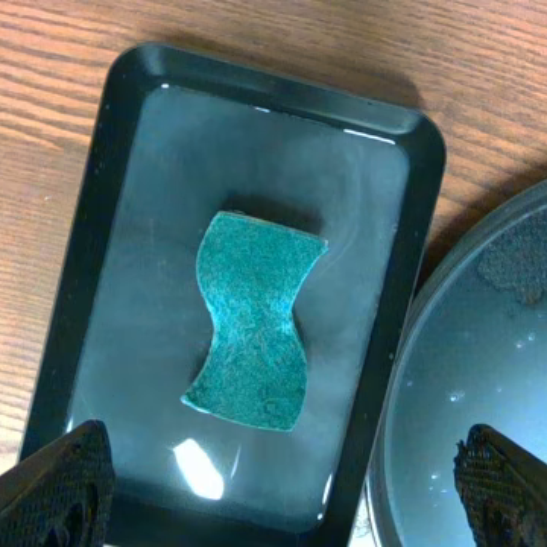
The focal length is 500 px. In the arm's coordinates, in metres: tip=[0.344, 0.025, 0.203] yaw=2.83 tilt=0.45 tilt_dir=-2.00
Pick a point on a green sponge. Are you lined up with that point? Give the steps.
Green sponge: at (257, 256)
Spot straight below the gripper: (264, 333)
Gap right in the picture ≈ -0.005 m
Gap up in the picture ≈ 0.042 m
Picture right, in the arm's axes = (cos(yaw), sin(yaw)) = (cos(2.83), sin(2.83)) = (-0.952, 0.307)
Picture up, in the arm's axes = (-sin(yaw), cos(yaw)) = (-0.307, -0.952)
Move = gap right · picture right + gap up · picture up = -0.005 · (-0.952, 0.307) + 0.042 · (-0.307, -0.952) = (-0.008, -0.042) m
Target = tip + move = (0.344, 0.025) + (-0.008, -0.042) = (0.336, -0.017) m
Distance to move = √((-0.008)² + (-0.042)²) = 0.043 m
Lined up (within 0.02 m)? 0.043 ≥ 0.02, so no
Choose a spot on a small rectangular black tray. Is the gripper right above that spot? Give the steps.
Small rectangular black tray: at (224, 137)
Spot straight below the gripper: (264, 333)
Gap right in the picture ≈ -0.027 m
Gap up in the picture ≈ 0.115 m
Picture right, in the arm's axes = (cos(yaw), sin(yaw)) = (cos(2.83), sin(2.83)) = (-0.952, 0.307)
Picture up, in the arm's axes = (-sin(yaw), cos(yaw)) = (-0.307, -0.952)
Move = gap right · picture right + gap up · picture up = -0.027 · (-0.952, 0.307) + 0.115 · (-0.307, -0.952) = (-0.010, -0.118) m
Target = tip + move = (0.344, 0.025) + (-0.010, -0.118) = (0.334, -0.093) m
Distance to move = √((-0.010)² + (-0.118)²) = 0.118 m
Lined up (within 0.02 m)? 0.118 ≥ 0.02, so no
